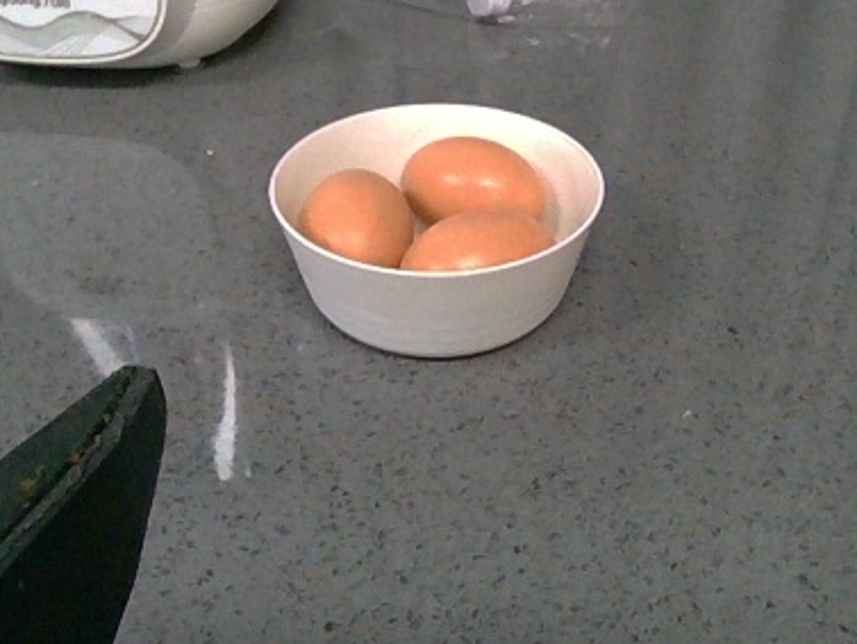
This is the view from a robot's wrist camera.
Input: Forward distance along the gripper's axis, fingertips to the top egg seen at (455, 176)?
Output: I'd say 0.224 m.
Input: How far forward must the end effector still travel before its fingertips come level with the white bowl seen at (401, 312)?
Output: About 0.155 m.
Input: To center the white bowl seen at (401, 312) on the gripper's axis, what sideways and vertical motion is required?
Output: Move 0.022 m to the left and 0.110 m down.
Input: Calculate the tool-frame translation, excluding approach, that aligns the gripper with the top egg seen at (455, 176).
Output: To line the gripper up with the top egg seen at (455, 176) in its own frame, it should move 0.004 m to the left and 0.098 m down.
